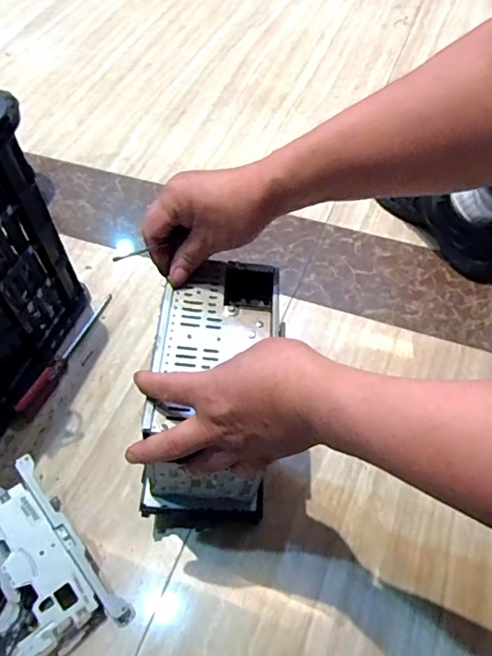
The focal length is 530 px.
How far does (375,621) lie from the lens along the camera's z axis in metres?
0.493

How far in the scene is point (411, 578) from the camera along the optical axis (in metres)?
0.509

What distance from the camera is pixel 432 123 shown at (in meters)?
0.349

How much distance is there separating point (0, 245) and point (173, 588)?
0.395 metres

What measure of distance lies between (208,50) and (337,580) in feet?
3.440

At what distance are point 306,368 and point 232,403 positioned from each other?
0.058 metres

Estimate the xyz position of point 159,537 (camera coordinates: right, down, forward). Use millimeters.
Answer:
(-91, 221, 550)

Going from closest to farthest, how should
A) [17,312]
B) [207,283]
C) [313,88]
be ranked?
[207,283] < [17,312] < [313,88]

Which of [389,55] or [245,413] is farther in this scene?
[389,55]

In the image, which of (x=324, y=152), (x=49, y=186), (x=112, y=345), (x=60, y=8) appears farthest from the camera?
(x=60, y=8)

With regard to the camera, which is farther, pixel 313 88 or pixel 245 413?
pixel 313 88

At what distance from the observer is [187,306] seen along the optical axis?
1.529ft

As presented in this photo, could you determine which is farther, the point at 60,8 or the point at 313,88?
the point at 60,8

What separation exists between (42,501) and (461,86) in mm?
505

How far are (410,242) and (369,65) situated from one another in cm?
48.5

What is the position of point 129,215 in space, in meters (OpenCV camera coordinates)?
(-0.183, -0.177, 0.833)

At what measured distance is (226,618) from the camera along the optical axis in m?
0.503

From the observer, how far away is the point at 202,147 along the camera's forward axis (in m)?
0.924

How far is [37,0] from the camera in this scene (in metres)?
1.300

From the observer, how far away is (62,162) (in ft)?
3.030

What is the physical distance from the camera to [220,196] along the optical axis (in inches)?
16.62

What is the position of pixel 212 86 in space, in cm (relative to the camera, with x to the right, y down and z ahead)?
(-6.5, -47.4, 104.6)

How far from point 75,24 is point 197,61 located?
1.094 ft
